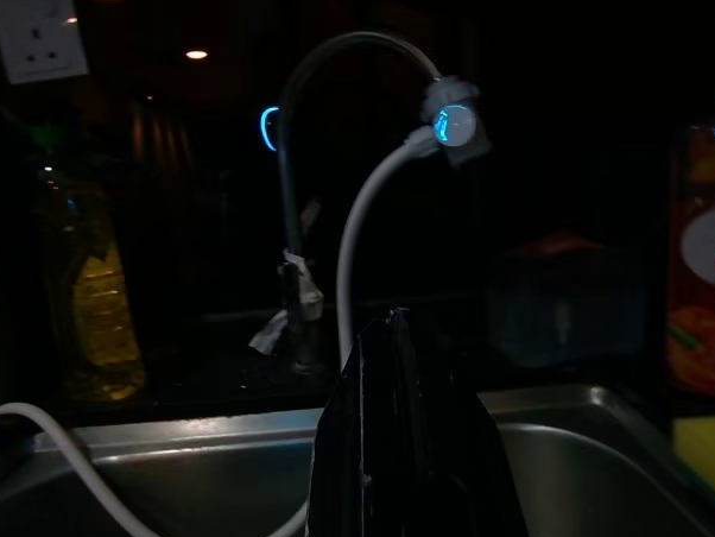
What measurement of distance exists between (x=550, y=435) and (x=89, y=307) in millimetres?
433

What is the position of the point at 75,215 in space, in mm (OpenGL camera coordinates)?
(-258, 49, -429)

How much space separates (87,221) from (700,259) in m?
0.505

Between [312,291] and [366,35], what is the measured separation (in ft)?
0.705

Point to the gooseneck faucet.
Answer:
(312, 58)

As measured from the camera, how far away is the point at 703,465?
0.263 metres

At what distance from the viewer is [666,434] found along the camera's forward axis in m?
0.342

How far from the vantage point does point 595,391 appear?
0.413m

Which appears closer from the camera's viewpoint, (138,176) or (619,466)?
(619,466)

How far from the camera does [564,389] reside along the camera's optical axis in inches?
16.59

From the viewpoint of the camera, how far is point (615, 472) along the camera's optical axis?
348 millimetres

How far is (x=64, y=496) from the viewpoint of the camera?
1.303ft

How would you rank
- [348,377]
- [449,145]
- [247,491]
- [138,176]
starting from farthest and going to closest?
1. [138,176]
2. [247,491]
3. [449,145]
4. [348,377]

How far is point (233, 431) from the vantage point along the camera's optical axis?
1.402 ft

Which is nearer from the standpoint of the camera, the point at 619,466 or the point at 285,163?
the point at 619,466

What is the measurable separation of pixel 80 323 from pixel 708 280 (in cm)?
53.7

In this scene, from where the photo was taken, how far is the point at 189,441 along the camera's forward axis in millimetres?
426

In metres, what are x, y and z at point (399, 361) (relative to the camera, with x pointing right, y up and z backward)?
(0.008, -0.017, -0.086)
